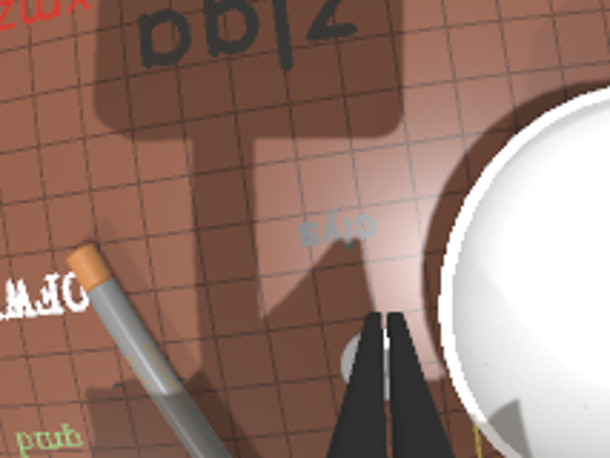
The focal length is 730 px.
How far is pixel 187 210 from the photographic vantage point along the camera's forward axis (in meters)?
0.22

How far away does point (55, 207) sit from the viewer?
0.743 feet

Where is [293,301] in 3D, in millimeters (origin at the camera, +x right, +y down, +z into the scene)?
(-4, 22, 220)

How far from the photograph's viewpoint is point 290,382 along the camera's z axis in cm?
22.2

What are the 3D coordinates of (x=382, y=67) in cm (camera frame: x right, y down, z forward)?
(2.3, -4.8, 21.3)

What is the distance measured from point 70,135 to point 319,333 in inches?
3.95

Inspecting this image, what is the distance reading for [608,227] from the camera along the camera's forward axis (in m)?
0.20

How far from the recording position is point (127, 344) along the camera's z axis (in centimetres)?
21.6

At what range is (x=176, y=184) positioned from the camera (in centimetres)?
22.2

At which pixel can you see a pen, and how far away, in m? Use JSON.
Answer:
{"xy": [178, 405], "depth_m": 0.216}

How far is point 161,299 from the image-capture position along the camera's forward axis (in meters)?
0.22

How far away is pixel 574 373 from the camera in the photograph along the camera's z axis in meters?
0.21
